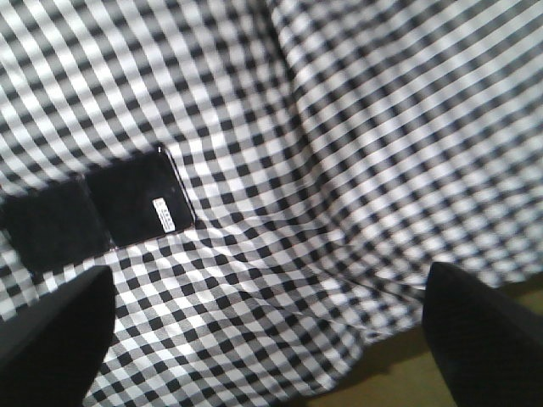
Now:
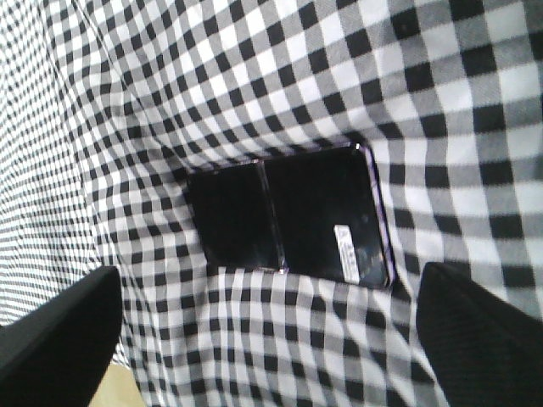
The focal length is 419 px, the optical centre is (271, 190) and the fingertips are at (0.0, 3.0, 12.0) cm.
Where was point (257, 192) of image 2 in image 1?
[80, 199]
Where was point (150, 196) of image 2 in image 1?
out of view
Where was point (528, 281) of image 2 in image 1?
[256, 192]
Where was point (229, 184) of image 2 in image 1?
[49, 201]
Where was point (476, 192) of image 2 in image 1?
[228, 158]
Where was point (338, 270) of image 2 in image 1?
[158, 229]
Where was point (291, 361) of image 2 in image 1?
[137, 301]
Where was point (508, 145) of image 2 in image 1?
[236, 134]
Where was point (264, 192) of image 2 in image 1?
[87, 197]
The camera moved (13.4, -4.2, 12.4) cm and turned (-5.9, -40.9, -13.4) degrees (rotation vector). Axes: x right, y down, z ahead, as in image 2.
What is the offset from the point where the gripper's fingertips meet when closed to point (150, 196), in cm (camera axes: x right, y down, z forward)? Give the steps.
Same point in image 1: out of view, so can't triangulate
Depth by eye: about 34.6 cm
Right of the camera = (x - centre x) * depth / focal length = (150 - 271) * 34.6 / 419 = -10.0 cm
Down from the camera = (y - centre y) * depth / focal length = (196 - 190) * 34.6 / 419 = 0.5 cm
Offset = (right, down, depth) - fingertips = (-10.0, 0.5, 34.6) - (0.0, 3.0, 12.0) = (-10.0, -2.5, 22.6) cm
Is that point where the fingertips would close? no
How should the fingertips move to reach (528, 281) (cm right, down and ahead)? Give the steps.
Same point in image 1: (256, 192)
Lens distortion: small
With the camera's turn undone = (256, 192) rotated by (5.9, 40.9, 13.4) degrees = (612, 180)
Parallax in y = 180 - 281 = -101 px
Pixels from centre = 180 - 190 = -10 px
Depth = (focal length * move down - pixels from centre * move ahead) / parallax = (419 * (-4.2) - (-10) * 12.4) / (-101) = (-1759.8 - (-124)) / (-101) = -1635.8 / (-101) = 16.2 cm
Right of the camera = (x - centre x) * depth / focal length = (528 - 271) * 16.2 / 419 = 9.9 cm
Down from the camera = (y - centre y) * depth / focal length = (281 - 190) * 16.2 / 419 = 3.5 cm
Offset = (right, down, depth) - fingertips = (9.9, 3.5, 16.2) - (0.0, 3.0, 12.0) = (9.9, 0.5, 4.2) cm
Is that point where the fingertips would close? no
